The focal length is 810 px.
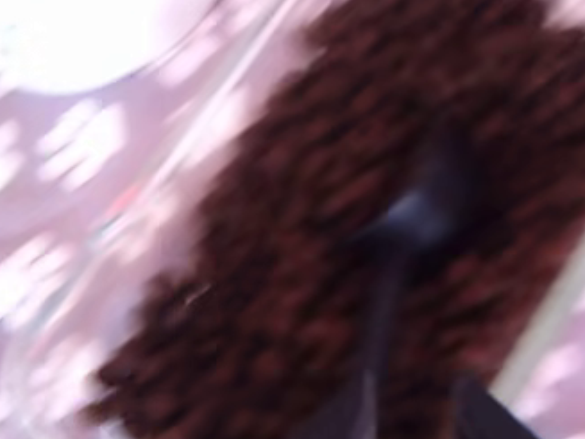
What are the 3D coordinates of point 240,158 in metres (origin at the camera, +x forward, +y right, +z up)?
(0.238, -0.015, 0.018)

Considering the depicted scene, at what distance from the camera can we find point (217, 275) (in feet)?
0.787

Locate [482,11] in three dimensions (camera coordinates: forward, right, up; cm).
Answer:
(23.2, 5.5, 6.1)

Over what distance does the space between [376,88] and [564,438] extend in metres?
0.115

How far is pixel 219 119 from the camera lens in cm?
30.1

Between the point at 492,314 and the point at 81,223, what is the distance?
166 millimetres

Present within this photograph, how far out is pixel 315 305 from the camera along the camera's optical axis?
0.227 metres

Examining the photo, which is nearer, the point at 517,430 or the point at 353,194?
the point at 517,430

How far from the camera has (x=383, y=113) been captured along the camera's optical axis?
0.759ft

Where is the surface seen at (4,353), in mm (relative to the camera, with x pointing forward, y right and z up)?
(298, -99, -47)

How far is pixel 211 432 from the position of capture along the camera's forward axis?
0.223 metres

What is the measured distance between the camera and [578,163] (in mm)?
212

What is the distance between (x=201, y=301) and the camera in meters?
0.241

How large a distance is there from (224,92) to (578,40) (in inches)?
5.35

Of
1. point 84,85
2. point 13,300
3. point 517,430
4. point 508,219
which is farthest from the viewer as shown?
point 84,85

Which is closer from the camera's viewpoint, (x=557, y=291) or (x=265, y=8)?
(x=557, y=291)

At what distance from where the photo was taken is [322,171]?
0.231 m

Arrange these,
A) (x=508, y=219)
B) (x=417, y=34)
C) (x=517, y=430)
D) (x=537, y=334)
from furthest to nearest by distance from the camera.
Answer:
(x=417, y=34)
(x=508, y=219)
(x=537, y=334)
(x=517, y=430)

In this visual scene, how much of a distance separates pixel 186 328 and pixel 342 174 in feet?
0.210

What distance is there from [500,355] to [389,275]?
1.42 inches

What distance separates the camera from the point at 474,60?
0.755 ft

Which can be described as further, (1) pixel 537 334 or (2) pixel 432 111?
(2) pixel 432 111

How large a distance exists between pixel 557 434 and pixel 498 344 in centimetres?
5.2
